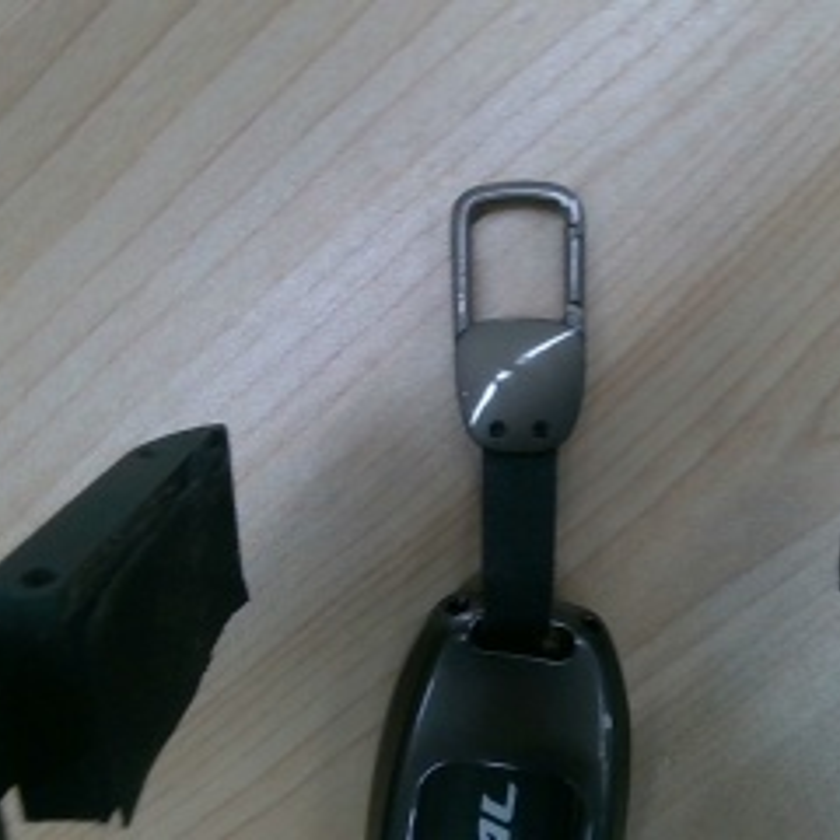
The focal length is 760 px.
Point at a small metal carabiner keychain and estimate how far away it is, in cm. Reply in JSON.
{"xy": [505, 729], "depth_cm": 11.8}
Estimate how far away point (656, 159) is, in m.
0.123
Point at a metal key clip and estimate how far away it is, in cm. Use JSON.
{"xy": [519, 355], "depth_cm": 12.1}
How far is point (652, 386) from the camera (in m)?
0.127
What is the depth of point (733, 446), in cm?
12.8
